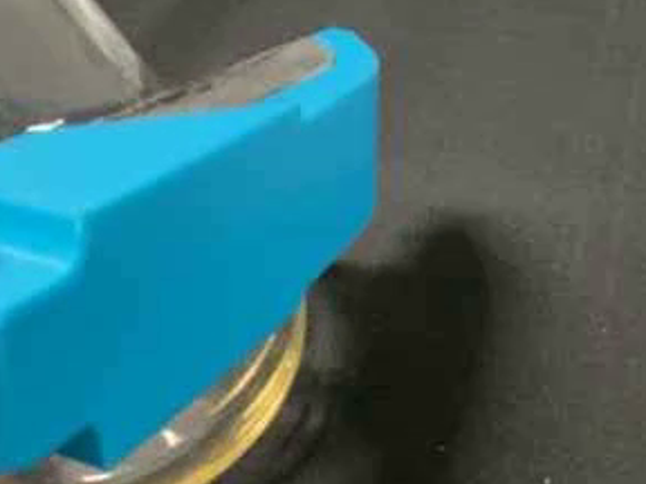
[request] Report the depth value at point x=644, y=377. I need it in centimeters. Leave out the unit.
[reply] 17.8
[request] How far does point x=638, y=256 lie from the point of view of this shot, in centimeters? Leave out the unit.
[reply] 19.8
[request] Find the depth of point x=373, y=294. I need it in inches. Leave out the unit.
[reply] 8.0
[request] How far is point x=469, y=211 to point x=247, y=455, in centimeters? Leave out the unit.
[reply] 7.4
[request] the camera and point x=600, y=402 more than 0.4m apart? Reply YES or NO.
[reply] NO
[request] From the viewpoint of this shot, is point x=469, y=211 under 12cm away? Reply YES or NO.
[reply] NO
